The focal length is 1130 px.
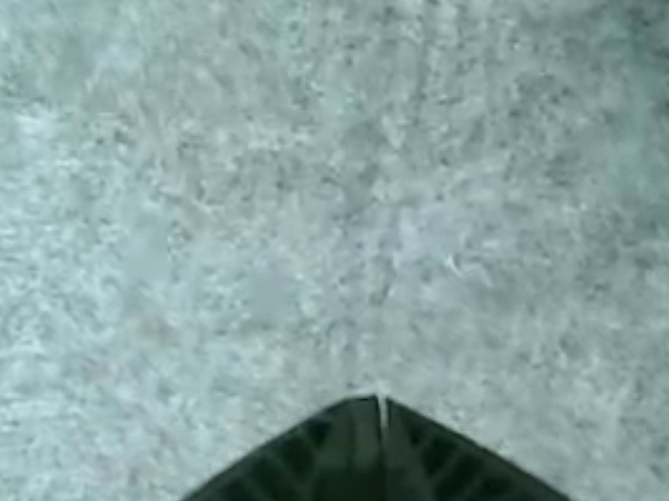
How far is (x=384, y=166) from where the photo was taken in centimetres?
19.5

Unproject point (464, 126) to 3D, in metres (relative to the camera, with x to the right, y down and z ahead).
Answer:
(0.022, -0.021, 0.190)

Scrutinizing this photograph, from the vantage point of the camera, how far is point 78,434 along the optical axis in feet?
0.716

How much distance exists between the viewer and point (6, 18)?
0.205m

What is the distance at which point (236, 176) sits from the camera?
0.659 ft

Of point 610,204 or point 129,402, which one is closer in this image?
point 610,204

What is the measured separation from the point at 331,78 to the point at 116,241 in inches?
1.96

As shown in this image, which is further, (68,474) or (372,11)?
(68,474)

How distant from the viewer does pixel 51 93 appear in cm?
20.6

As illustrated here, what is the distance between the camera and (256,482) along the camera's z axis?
4.72 inches

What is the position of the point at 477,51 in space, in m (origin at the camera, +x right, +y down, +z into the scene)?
(0.024, -0.033, 0.188)

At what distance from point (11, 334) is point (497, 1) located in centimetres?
10.8

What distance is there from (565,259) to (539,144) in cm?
2.0

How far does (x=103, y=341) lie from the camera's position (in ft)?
0.699

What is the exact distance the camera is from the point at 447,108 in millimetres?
191

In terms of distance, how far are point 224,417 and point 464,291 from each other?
5.1 cm

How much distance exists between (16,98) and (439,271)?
8.1 cm

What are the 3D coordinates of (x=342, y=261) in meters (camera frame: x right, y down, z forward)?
(0.001, 0.002, 0.200)

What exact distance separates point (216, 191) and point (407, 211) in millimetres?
34

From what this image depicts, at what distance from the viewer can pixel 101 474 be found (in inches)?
8.62
